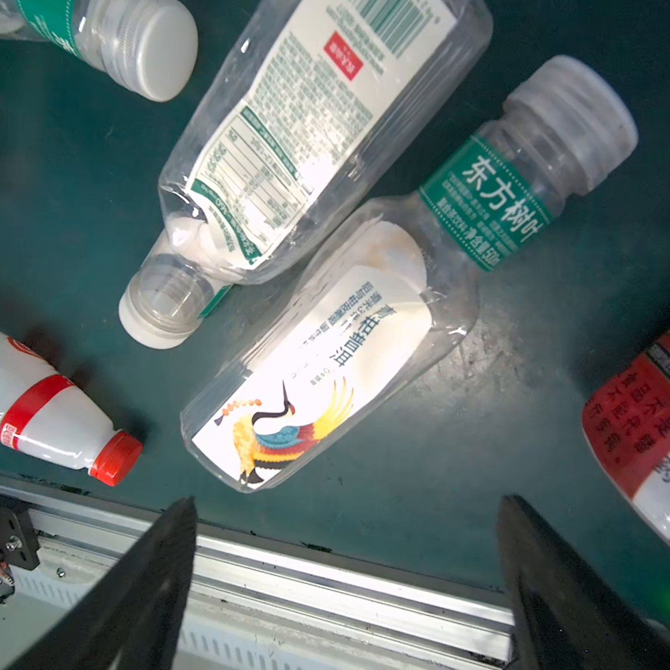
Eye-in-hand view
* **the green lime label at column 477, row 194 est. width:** 36 millimetres
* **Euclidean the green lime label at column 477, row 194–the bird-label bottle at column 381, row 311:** 48 millimetres
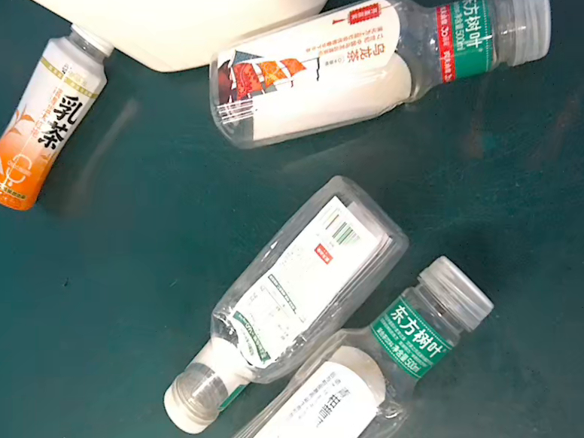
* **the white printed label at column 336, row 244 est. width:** 41 millimetres
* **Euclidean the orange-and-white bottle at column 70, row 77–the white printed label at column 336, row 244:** 295 millimetres
